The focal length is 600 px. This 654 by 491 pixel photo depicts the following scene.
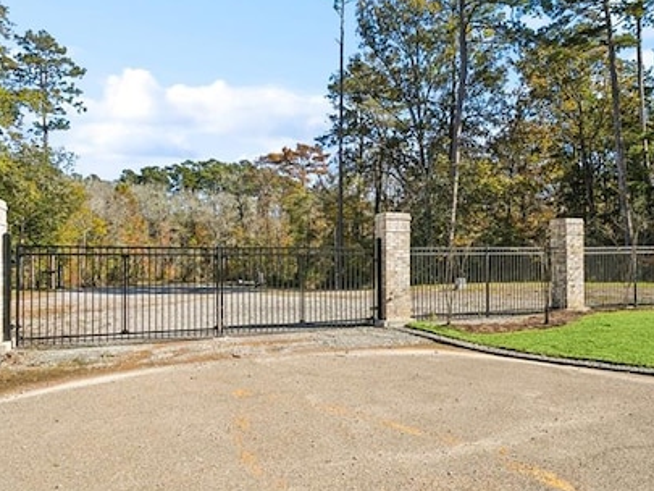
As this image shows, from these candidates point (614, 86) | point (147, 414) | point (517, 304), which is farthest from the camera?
point (614, 86)

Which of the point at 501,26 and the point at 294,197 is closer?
the point at 501,26

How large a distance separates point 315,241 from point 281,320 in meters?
20.1

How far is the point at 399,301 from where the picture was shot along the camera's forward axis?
12.8m

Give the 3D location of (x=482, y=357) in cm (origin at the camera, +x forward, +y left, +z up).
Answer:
(965, -251, -181)

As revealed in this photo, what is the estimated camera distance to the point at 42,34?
31.5m

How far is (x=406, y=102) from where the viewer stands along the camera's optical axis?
3089cm

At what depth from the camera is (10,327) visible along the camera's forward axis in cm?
1040

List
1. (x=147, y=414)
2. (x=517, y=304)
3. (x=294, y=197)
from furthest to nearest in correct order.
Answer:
(x=294, y=197) > (x=517, y=304) > (x=147, y=414)

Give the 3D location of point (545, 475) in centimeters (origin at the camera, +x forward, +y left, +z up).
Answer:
(442, -162, -170)

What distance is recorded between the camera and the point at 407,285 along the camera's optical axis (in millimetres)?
12895

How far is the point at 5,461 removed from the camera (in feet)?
16.7

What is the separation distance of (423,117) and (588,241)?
34.4 feet

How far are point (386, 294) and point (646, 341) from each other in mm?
5037

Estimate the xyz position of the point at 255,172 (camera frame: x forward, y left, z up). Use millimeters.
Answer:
(41115, 4751, 5007)

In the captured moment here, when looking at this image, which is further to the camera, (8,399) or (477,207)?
(477,207)

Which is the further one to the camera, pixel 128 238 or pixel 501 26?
pixel 128 238

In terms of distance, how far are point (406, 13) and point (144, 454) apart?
28335 mm

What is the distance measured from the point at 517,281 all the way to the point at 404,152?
17.5 metres

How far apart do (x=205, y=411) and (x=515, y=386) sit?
12.3 feet

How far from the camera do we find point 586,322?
12509 mm

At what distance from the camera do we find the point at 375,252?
42.5 feet

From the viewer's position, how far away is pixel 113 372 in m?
8.64
